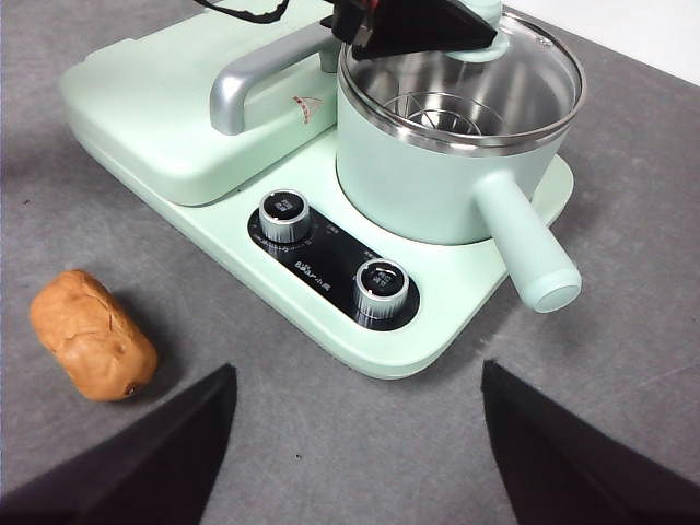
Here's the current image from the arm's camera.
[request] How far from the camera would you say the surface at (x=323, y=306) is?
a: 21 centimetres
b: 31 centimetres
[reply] b
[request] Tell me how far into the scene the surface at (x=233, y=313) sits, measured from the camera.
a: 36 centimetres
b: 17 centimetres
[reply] a
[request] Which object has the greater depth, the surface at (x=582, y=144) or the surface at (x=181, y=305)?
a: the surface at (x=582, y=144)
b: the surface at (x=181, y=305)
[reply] a
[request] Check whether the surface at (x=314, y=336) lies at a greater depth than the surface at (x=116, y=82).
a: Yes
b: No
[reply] b
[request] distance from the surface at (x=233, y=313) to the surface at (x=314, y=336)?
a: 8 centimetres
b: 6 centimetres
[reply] a
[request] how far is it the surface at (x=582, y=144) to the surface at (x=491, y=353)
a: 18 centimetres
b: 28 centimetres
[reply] b
